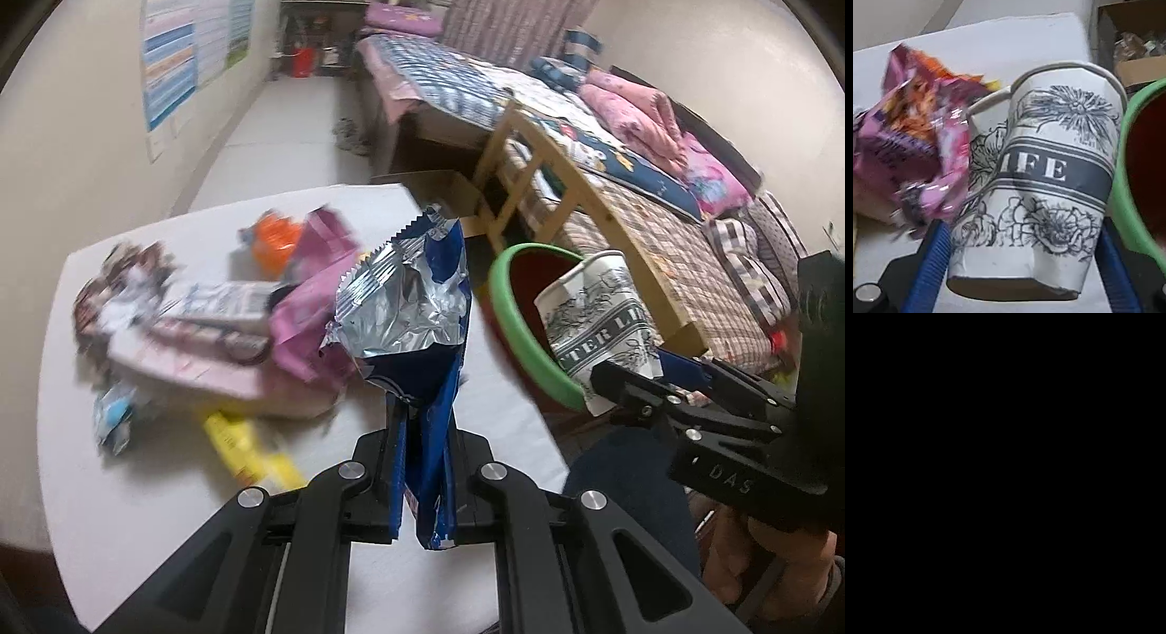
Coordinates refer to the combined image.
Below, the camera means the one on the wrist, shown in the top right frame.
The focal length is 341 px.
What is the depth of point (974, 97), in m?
0.286
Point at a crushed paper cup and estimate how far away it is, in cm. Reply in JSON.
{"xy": [1041, 192], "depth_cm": 10.4}
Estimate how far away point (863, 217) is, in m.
0.317
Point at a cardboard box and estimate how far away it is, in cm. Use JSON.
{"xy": [1162, 37], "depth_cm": 84.2}
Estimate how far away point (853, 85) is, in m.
0.454
